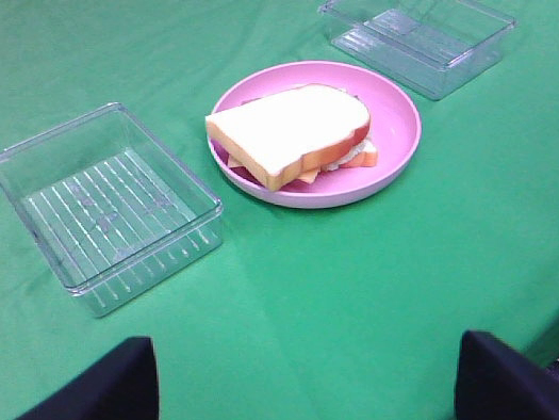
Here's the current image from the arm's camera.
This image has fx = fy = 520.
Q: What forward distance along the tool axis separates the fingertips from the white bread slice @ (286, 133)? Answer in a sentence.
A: The approach depth from the fingertips to the white bread slice @ (286, 133) is about 15.1 in.
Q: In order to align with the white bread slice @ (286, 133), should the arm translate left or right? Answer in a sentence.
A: To line up with the white bread slice @ (286, 133), the gripper must shift left.
